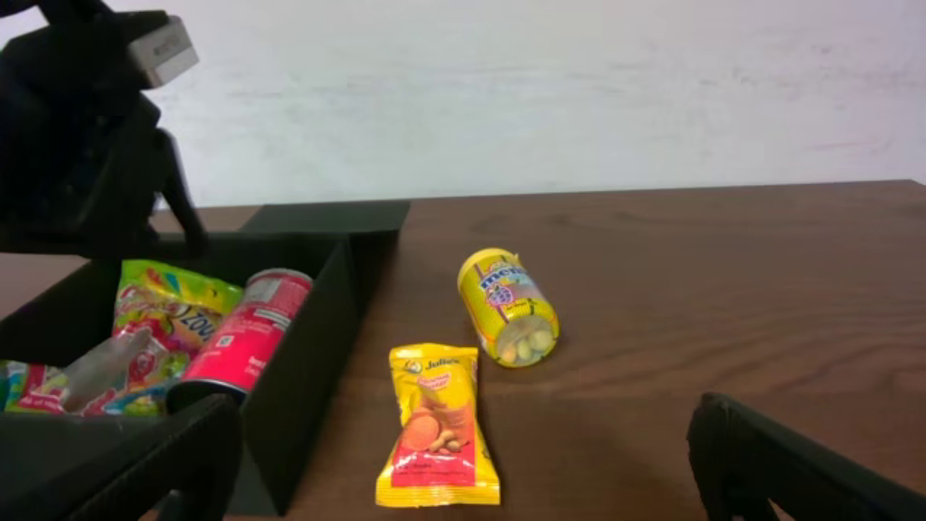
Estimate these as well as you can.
The gripper-frame move from the fingertips to the yellow peanut-butter packet is 0.01 meters left, 0.14 meters down and 0.11 meters forward.
The small red cylindrical can sits 0.22 meters from the gripper's fingertips.
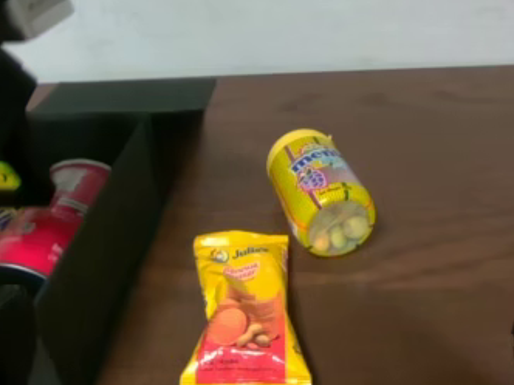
The gripper-frame move from the fingertips to the yellow peanut-butter packet is 0.01 meters left, 0.14 meters down and 0.11 meters forward.
The yellow canister sits 0.22 meters from the gripper's fingertips.
